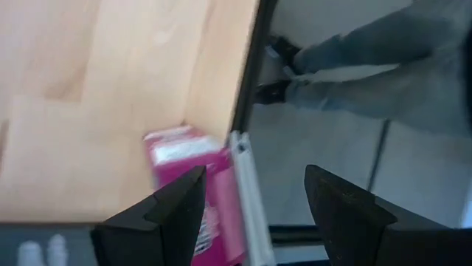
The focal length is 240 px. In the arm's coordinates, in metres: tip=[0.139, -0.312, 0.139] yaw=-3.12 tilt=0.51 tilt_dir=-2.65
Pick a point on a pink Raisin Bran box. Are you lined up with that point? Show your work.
Pink Raisin Bran box: at (182, 148)
Where the gripper would land: (226, 159)
Gap right in the image ≈ -0.024 m
Gap up in the image ≈ 0.007 m
Image right, in the arm's axes = (cos(yaw), sin(yaw)) = (cos(-3.12), sin(-3.12)) = (-1.000, -0.022)
Image up, in the arm's axes = (-sin(yaw), cos(yaw)) = (0.022, -1.000)
Move = gap right × image right + gap up × image up = -0.024 × (-1.000, -0.022) + 0.007 × (0.022, -1.000) = (0.024, -0.006) m
Target = tip + move = (0.139, -0.312) + (0.024, -0.006) = (0.163, -0.318) m
Length of the move = √(0.024² + (-0.006)²) = 0.025 m
Lined up (within 0.02 m)? 0.025 ≥ 0.02, so no
